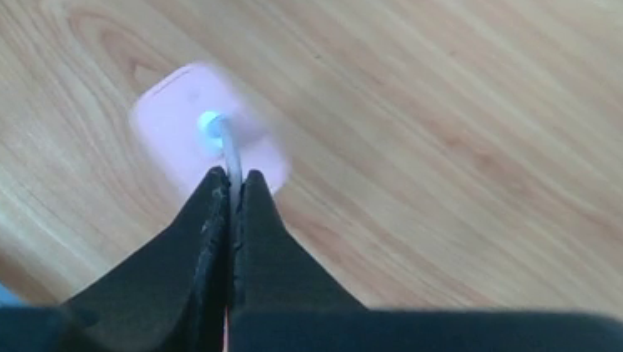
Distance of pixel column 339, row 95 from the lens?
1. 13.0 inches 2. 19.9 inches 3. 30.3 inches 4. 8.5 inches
1. 13.0 inches
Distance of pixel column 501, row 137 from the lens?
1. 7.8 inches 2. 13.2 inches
2. 13.2 inches
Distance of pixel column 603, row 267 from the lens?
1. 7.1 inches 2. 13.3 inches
2. 13.3 inches
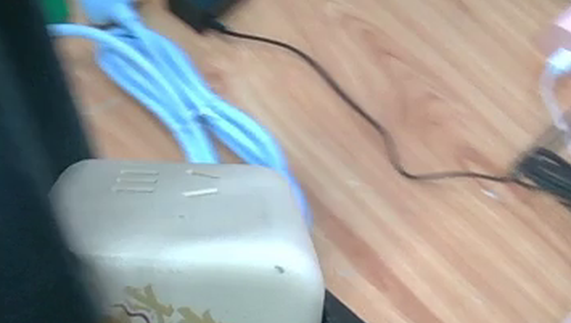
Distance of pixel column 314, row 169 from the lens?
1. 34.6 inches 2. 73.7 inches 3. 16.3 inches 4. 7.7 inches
3. 16.3 inches
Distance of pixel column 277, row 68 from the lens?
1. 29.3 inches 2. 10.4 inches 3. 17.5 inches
3. 17.5 inches
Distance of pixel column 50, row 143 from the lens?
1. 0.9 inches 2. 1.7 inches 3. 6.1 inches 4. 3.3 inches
3. 6.1 inches
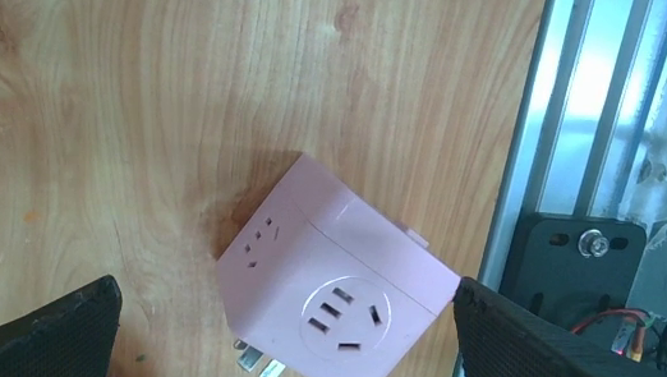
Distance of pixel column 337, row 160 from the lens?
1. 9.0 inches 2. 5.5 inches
1. 9.0 inches
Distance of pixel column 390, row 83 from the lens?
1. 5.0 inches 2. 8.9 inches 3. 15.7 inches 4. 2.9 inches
2. 8.9 inches
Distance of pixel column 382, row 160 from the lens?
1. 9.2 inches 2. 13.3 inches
1. 9.2 inches
